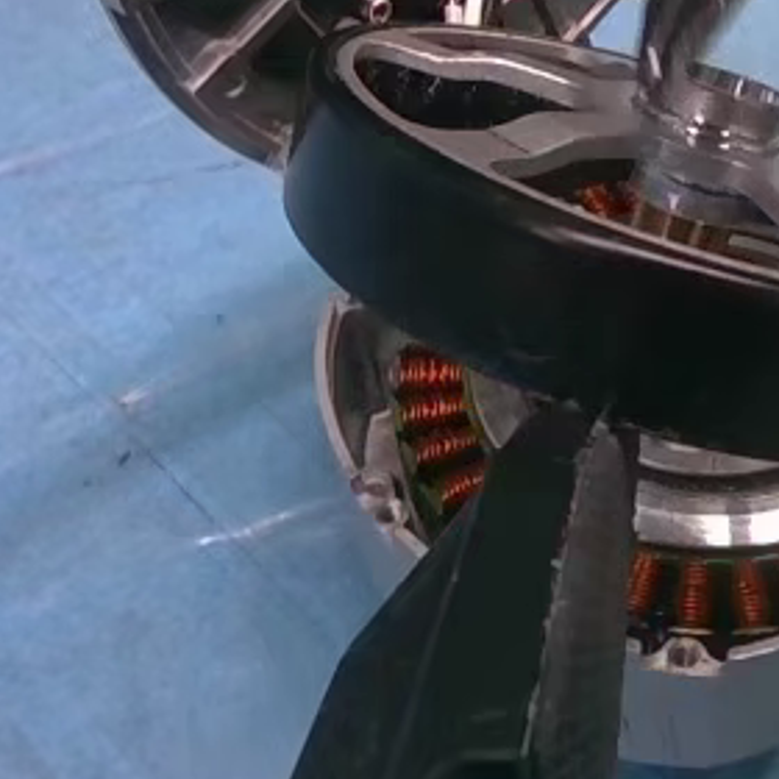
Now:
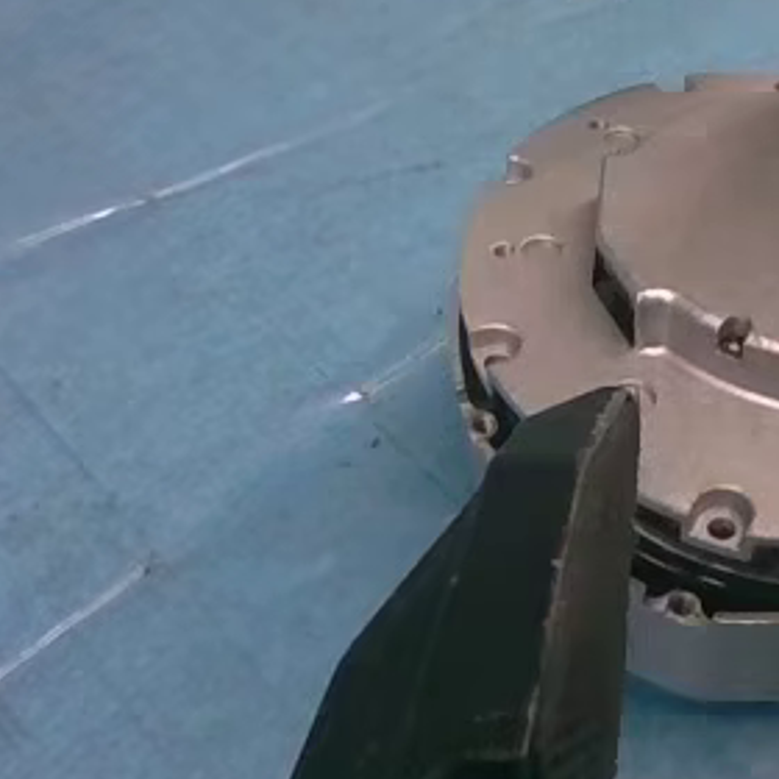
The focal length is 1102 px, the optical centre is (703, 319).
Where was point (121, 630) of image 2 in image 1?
out of view
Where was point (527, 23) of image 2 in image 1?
hidden
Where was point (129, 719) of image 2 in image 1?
out of view
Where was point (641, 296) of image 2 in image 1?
moved
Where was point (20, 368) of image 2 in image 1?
out of view
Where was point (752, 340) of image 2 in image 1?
moved
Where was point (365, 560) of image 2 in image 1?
[95, 592]
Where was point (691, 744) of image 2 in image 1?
out of view
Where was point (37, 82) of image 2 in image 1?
out of view
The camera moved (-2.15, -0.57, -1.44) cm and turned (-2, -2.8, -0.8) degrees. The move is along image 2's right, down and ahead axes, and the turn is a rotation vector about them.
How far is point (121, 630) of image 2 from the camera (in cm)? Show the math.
Same point in image 1: out of view, so can't triangulate
Depth by eye ≈ 14.4 cm
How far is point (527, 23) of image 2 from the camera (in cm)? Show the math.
Same point in image 1: hidden, so can't triangulate
Depth by eye ≈ 24.2 cm
